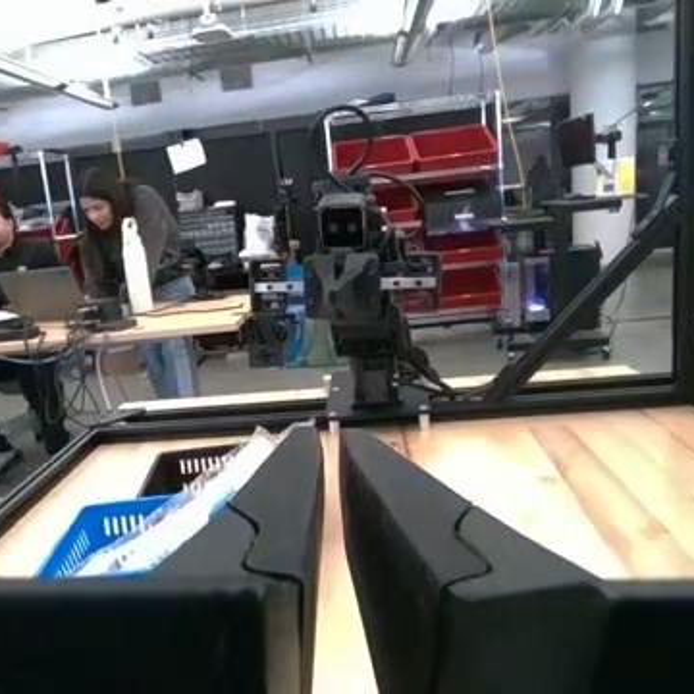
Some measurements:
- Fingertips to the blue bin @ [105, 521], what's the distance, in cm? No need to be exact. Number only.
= 43
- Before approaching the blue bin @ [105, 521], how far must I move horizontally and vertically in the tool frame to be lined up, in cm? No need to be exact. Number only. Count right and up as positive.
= [-15, -24]
